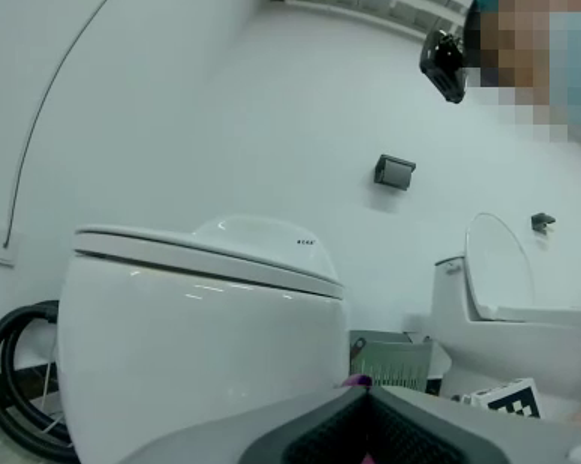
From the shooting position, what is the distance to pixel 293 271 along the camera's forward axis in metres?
0.19

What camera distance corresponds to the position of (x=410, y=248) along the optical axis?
95.0 centimetres

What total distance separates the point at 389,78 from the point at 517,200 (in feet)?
3.77

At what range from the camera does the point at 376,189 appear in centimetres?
104.5

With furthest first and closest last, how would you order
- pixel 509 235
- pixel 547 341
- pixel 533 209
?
pixel 533 209, pixel 509 235, pixel 547 341

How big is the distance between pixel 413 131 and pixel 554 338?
1.23m

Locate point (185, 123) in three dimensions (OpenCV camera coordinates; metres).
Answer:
(-0.577, -0.576, 1.223)

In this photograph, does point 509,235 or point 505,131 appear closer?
point 509,235

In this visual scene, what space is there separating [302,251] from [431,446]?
0.60 m

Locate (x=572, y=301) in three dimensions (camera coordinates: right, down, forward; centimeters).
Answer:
(195.5, 40.0, 73.7)

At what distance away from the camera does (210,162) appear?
1140 millimetres

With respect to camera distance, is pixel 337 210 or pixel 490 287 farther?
pixel 337 210

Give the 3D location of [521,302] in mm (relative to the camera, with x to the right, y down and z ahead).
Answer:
(811, 226, 502)

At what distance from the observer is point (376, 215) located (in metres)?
1.01

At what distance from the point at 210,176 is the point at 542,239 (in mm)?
2008

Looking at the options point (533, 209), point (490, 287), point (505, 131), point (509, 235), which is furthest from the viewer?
point (505, 131)

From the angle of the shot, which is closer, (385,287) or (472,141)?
(385,287)

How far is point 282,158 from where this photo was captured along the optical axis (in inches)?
44.16

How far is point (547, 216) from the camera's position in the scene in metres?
0.85

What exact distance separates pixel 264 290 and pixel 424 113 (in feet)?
4.93

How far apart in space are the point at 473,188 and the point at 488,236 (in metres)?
0.56

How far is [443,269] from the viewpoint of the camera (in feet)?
2.19

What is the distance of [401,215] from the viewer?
1.00 metres
